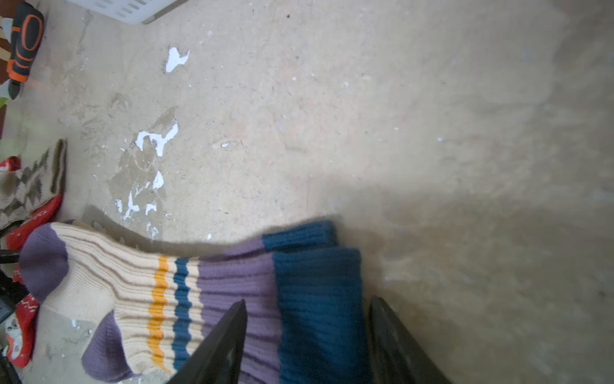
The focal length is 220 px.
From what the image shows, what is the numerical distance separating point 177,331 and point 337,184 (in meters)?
0.13

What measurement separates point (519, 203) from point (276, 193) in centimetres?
10.7

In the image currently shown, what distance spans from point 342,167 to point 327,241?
3.5 centimetres

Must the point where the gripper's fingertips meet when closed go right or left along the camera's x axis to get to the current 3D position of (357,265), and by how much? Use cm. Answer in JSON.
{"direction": "right", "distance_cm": 2.3}

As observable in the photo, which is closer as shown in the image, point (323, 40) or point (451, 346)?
point (451, 346)

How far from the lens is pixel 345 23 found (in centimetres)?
11.6

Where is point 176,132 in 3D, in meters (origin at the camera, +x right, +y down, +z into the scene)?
(-0.104, -0.044, 0.174)

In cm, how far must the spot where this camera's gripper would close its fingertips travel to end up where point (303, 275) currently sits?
1.5

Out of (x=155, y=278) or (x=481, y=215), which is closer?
(x=481, y=215)

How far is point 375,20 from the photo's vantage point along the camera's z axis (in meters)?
0.11

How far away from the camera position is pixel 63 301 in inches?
7.83

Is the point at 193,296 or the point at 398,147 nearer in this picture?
the point at 398,147

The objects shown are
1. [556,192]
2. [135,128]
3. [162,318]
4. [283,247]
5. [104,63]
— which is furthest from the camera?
[104,63]

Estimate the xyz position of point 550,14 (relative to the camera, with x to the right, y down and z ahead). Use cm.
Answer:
(9.0, -6.1, 7.9)

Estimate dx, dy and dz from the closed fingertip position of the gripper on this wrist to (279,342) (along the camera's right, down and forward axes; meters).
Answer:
(-0.012, 0.015, 0.006)

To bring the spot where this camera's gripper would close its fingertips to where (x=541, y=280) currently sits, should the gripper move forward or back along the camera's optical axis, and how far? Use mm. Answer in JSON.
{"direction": "back", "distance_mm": 20}

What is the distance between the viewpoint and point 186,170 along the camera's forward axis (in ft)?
0.54

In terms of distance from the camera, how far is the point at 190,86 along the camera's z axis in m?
0.17

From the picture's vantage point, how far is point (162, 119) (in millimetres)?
184

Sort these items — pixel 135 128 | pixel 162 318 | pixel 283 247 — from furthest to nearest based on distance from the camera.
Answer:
pixel 135 128
pixel 162 318
pixel 283 247

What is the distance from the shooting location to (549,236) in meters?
0.07

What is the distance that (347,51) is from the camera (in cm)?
11.4

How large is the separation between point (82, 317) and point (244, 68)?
245 millimetres

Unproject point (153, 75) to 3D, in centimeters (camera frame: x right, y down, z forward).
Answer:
(-13.8, -9.9, 19.6)

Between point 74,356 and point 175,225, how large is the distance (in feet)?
0.66

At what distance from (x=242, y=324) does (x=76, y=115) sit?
34.6cm

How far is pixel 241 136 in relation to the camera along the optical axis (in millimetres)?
142
